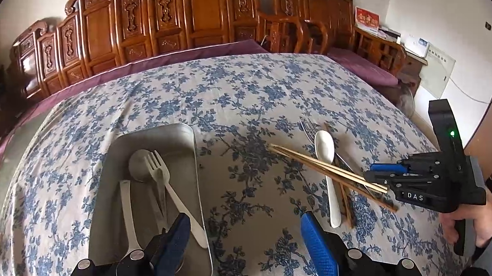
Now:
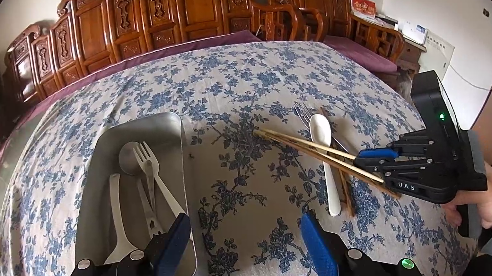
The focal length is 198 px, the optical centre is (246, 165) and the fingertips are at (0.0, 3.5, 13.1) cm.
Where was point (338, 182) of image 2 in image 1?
[339, 196]
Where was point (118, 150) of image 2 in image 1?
[128, 157]
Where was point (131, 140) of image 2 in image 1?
[142, 148]
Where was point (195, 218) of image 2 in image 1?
[207, 227]
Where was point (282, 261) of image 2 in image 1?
[286, 268]
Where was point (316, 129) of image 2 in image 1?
[321, 145]
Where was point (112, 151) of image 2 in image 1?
[123, 158]
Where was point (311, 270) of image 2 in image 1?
out of view
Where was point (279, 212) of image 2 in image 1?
[285, 223]
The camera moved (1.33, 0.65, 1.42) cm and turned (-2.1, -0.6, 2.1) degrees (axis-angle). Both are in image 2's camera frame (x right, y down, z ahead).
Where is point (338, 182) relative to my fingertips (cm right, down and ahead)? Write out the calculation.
Same point in image 1: (339, 196)
Lens distortion: small
Without the rotation = (339, 196) rotated by (2.1, 0.6, -2.1) degrees = (342, 185)
Parallax in x = 342 - 338 = 4 px, too small to triangulate
Depth ~ 22.9 cm
Right of the camera ~ 11.5 cm
Down from the camera ~ 2.2 cm
From the fingertips = (right, down, depth) - fingertips = (11.5, 2.2, 22.9) - (0.0, 3.5, 13.1) = (11.5, -1.3, 9.8) cm
Would the fingertips close on that exact spot? no
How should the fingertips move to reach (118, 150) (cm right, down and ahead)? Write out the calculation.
Same point in image 1: (128, 157)
Lens distortion: too large to triangulate
Depth ~ 24.1 cm
Right of the camera ~ -18.4 cm
Down from the camera ~ -2.0 cm
From the fingertips = (right, down, depth) - fingertips = (-18.4, -2.0, 24.1) - (0.0, 3.5, 13.1) = (-18.4, -5.5, 11.0) cm
Would the fingertips close on that exact spot? no
